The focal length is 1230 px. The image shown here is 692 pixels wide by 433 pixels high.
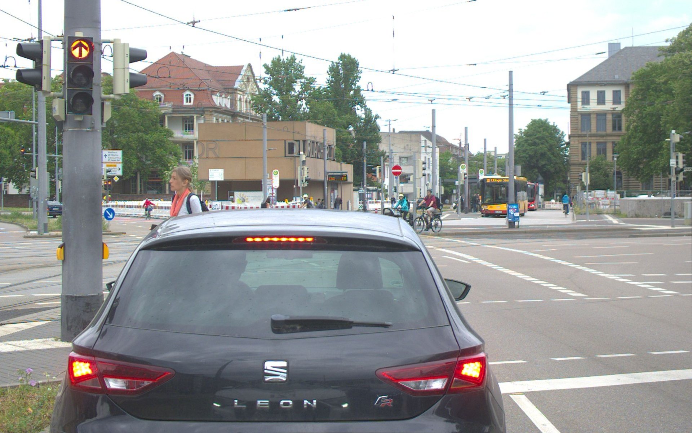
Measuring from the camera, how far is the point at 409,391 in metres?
4.24

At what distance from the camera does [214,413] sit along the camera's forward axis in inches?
164

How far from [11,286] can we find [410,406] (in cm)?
1958

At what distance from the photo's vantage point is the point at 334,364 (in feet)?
13.8

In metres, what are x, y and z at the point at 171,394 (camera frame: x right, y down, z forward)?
(-0.59, 0.62, 4.21)

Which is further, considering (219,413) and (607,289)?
(607,289)

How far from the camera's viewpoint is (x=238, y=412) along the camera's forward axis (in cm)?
424

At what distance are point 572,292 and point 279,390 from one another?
17602 mm

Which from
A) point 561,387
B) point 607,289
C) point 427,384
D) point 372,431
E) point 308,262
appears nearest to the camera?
point 372,431

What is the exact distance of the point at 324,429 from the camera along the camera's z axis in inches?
165

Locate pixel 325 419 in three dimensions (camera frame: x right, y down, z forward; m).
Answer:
(-0.06, 0.69, 4.16)

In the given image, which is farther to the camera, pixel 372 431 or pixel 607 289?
pixel 607 289

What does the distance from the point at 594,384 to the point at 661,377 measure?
77 cm

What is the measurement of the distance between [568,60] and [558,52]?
6.93 ft

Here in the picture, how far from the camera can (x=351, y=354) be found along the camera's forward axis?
4.30 m

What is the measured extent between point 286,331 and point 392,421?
1.55ft

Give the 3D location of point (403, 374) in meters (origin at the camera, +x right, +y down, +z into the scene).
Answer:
(0.20, 0.53, 4.11)

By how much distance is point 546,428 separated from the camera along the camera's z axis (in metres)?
8.27

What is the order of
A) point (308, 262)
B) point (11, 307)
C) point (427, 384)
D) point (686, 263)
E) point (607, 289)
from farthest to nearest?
1. point (686, 263)
2. point (607, 289)
3. point (11, 307)
4. point (308, 262)
5. point (427, 384)

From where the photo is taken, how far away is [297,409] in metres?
4.14

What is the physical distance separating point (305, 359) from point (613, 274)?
22428 millimetres

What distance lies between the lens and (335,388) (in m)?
4.17

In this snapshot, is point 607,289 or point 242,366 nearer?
point 242,366
